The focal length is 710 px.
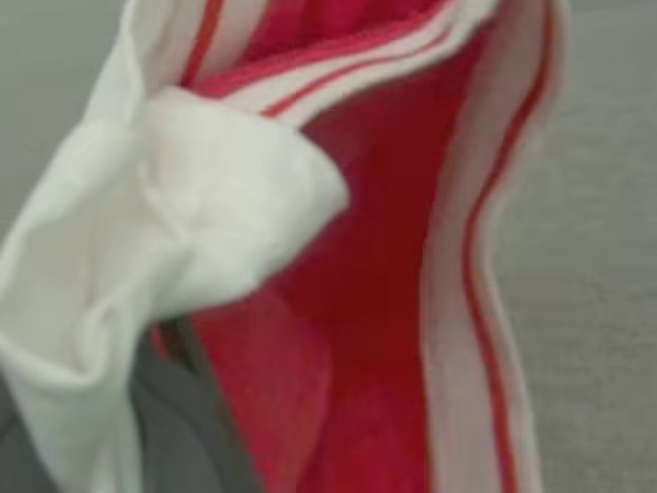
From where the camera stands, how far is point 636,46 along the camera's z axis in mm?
311

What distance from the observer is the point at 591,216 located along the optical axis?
9.24 inches

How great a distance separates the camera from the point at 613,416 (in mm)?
184

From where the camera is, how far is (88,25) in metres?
0.607

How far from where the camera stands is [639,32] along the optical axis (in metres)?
0.320

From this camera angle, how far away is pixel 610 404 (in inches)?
7.33

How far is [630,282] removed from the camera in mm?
213

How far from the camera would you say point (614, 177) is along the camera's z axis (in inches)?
9.73

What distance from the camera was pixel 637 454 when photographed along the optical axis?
0.177 m
